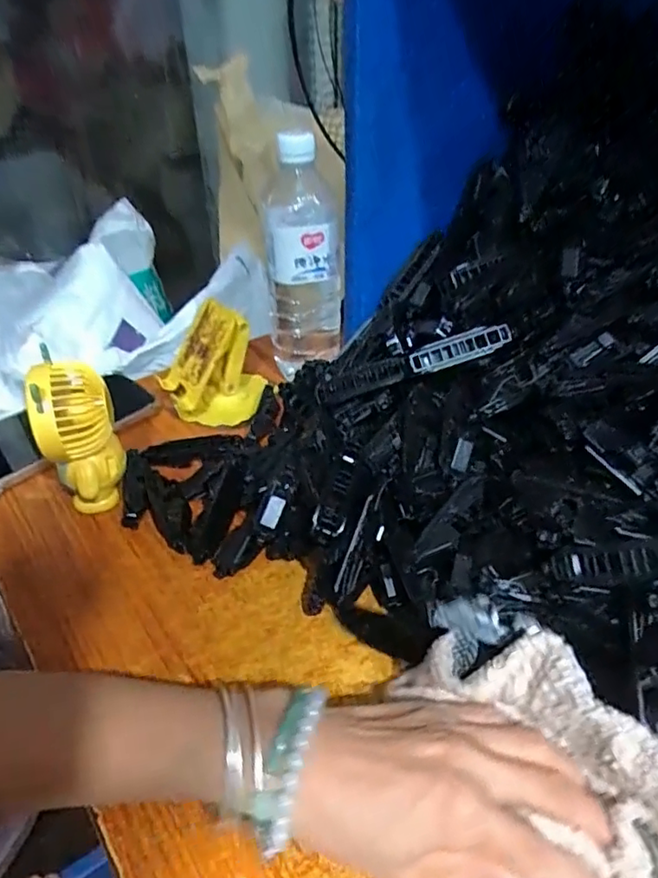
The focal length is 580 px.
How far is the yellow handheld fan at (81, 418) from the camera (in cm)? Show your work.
Edge pixels: (44, 344), (92, 513)
Physical size ≈ 12.2 cm
Apparent size = √((92 - 44)² + (513 - 344)²) = 176 px
Distance = focal length · physical size / apparent size = 580 · 12.2 / 176 = 40.2 cm
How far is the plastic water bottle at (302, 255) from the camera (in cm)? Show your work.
Edge pixels: (295, 130), (313, 360)
Physical size ≈ 20.5 cm
Apparent size = √((313 - 295)² + (360 - 130)²) = 231 px
Distance = focal length · physical size / apparent size = 580 · 20.5 / 231 = 51.5 cm
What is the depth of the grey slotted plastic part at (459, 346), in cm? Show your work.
Edge pixels: (409, 366), (511, 332)
Physical size ≈ 7.8 cm
Apparent size = √((511 - 409)² + (366 - 332)²) = 108 px
Distance = focal length · physical size / apparent size = 580 · 7.8 / 108 = 41.9 cm
